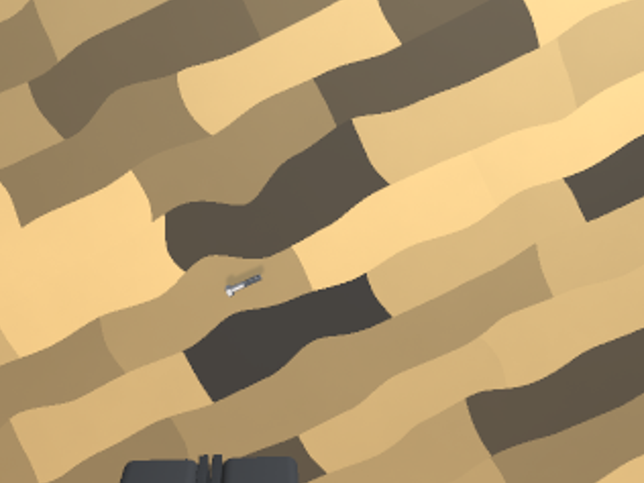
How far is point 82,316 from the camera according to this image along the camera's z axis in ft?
1.429

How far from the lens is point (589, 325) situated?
45.9 cm

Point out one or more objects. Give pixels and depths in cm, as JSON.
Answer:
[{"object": "bolt", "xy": [241, 286], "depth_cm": 43.2}]

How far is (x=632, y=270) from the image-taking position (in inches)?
17.78

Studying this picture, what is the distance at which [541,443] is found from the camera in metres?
0.477

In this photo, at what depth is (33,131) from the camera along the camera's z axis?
0.405 m

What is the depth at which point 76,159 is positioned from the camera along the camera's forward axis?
0.411 meters

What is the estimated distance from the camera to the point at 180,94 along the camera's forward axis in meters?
0.406
